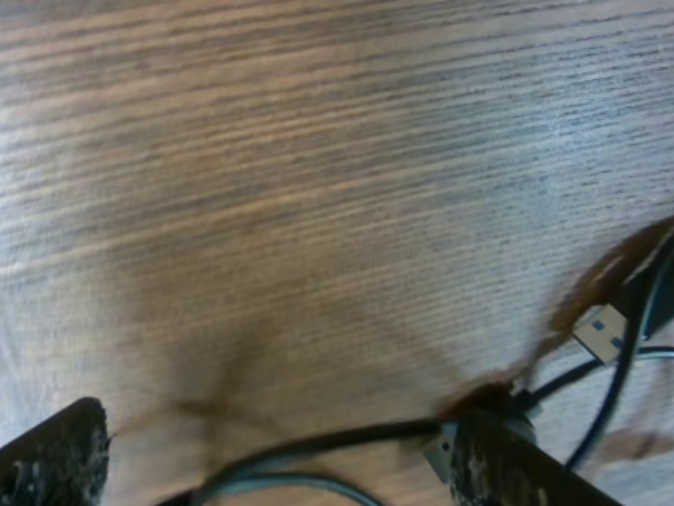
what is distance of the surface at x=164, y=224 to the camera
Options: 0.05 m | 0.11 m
0.11 m
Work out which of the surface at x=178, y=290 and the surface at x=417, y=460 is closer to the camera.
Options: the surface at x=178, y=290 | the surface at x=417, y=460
the surface at x=178, y=290
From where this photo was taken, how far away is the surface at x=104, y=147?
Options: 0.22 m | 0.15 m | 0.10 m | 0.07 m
0.10 m
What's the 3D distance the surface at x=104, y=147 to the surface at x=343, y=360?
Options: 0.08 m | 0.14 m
0.08 m
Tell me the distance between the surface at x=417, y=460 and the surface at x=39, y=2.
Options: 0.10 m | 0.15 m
0.15 m
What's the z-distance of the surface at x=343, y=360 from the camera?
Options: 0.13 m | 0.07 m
0.13 m
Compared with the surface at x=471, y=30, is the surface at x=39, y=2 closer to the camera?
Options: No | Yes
Yes
